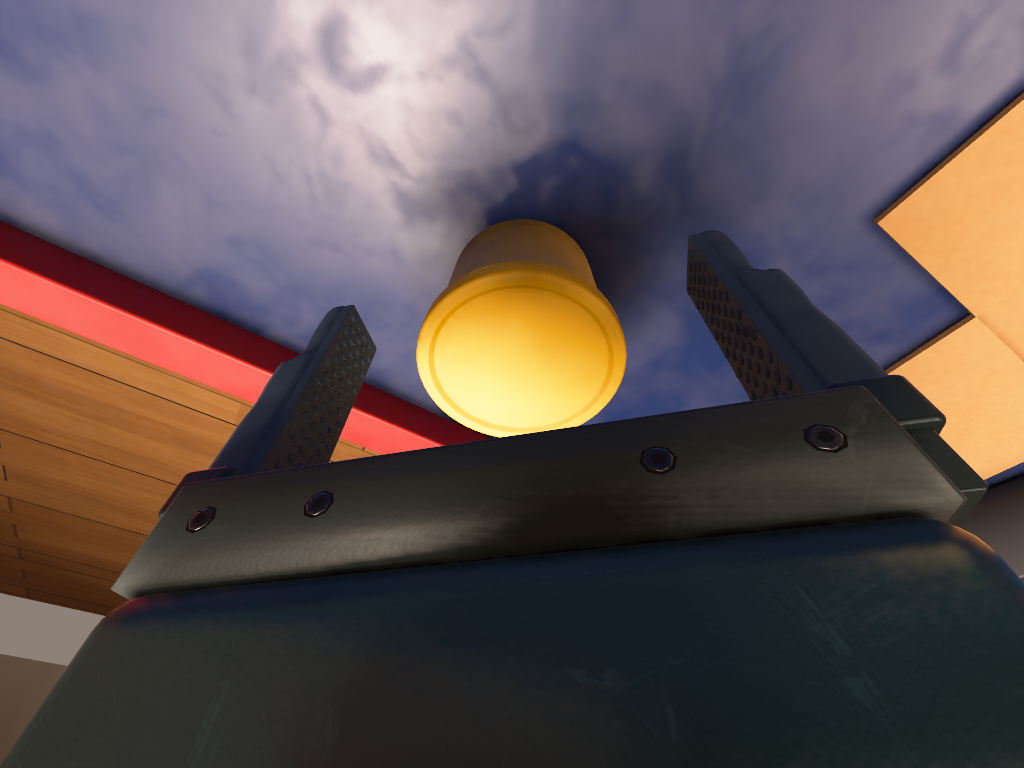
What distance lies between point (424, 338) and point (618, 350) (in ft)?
0.246

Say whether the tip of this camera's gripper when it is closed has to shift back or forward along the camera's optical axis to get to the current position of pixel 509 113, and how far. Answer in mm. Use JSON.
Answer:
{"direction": "forward", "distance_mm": 31}

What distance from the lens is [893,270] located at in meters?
0.220

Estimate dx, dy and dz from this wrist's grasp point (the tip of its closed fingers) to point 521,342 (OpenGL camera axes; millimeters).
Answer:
(2, -13, -21)

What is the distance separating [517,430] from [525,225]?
0.093 m

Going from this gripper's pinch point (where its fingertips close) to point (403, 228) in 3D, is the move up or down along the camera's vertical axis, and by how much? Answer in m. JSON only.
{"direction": "up", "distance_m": 0.046}

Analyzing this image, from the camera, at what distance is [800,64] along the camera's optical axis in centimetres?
16.8

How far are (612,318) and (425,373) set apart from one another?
7.7 centimetres

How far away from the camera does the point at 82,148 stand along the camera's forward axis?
0.634ft

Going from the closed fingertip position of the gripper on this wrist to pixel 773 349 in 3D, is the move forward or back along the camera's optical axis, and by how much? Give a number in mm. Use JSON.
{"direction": "back", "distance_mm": 61}

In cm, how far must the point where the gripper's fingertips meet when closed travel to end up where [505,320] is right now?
1.7

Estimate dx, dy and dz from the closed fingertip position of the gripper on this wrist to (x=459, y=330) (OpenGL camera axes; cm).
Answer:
(-2.2, -0.9, -1.9)

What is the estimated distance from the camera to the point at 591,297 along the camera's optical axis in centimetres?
15.6

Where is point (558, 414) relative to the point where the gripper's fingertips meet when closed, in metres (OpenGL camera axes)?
(0.019, -0.043, -0.046)

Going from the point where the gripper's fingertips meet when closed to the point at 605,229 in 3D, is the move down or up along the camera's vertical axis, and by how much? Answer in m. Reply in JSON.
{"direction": "up", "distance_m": 0.044}

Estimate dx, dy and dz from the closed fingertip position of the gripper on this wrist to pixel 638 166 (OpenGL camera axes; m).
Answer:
(0.054, 0.066, -0.043)

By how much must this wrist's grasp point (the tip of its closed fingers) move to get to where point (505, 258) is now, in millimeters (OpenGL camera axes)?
(-4, 19, -21)

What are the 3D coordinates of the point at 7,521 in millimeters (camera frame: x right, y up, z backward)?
(-2173, -592, -1895)

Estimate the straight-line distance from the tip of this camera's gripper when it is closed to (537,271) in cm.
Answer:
1.2

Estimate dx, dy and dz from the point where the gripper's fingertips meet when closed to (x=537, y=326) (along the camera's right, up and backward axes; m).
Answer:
(0.008, -0.008, -0.017)
